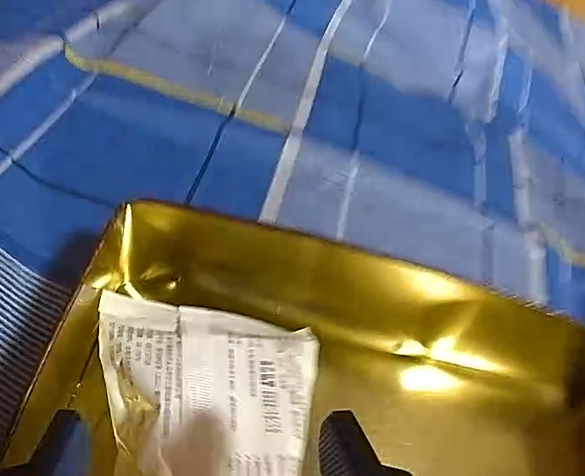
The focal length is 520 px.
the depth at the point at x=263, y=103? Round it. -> 33 centimetres.
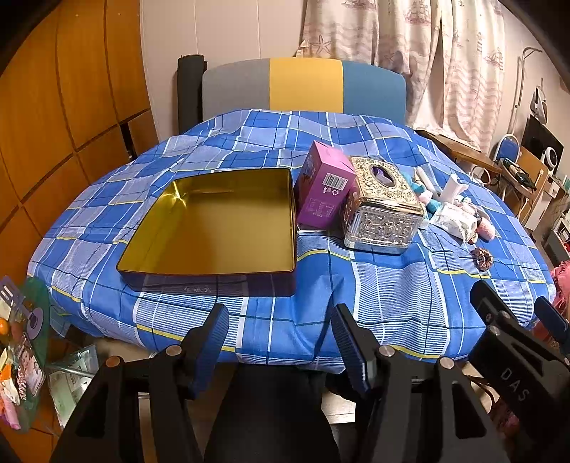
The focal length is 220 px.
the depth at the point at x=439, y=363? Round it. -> 6 centimetres.
